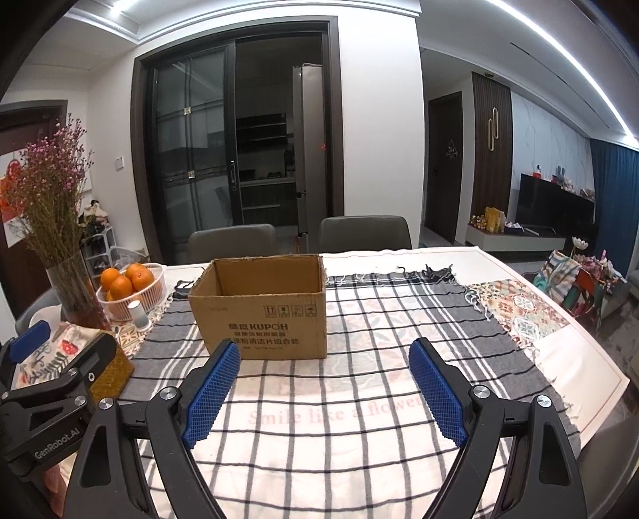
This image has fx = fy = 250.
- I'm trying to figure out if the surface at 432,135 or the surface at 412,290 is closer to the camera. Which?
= surface at 412,290
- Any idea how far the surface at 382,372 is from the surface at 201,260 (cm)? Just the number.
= 78.4
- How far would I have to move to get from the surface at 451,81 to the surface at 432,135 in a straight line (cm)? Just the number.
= 104.1
